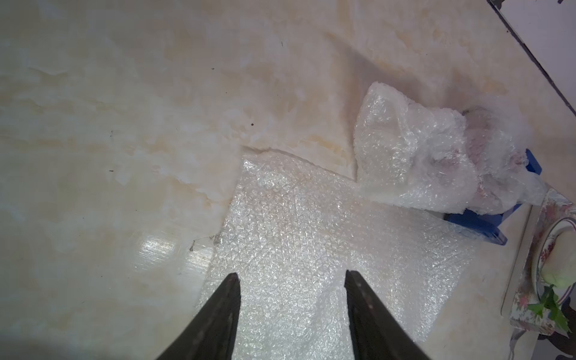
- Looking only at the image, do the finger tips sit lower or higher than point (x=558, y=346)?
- higher
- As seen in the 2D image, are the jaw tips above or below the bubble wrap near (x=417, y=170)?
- below
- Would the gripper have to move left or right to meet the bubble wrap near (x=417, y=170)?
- right
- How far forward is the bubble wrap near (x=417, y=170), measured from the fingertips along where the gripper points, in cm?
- 13.7 centimeters
